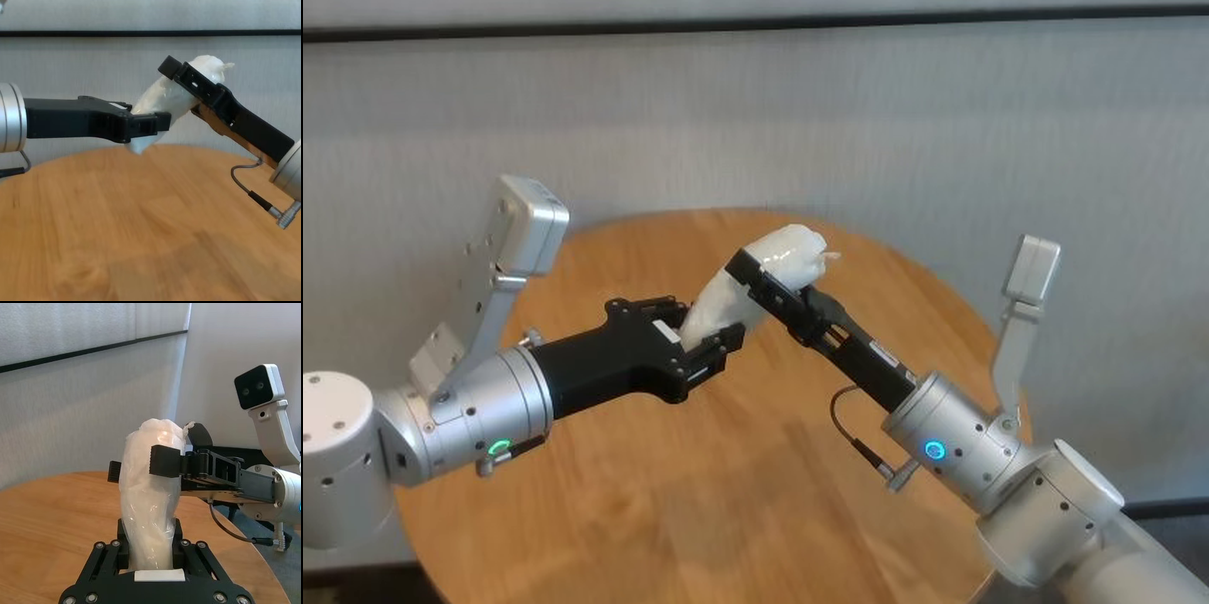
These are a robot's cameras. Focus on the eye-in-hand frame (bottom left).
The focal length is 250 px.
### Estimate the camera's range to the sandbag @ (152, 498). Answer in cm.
~15.2 cm.

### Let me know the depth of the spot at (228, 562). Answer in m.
~0.384 m.

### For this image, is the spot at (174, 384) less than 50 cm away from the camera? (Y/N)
N.

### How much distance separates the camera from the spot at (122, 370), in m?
~0.796 m.

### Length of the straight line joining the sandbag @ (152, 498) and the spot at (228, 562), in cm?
~29.6 cm.

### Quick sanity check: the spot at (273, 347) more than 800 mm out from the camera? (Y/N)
Y.

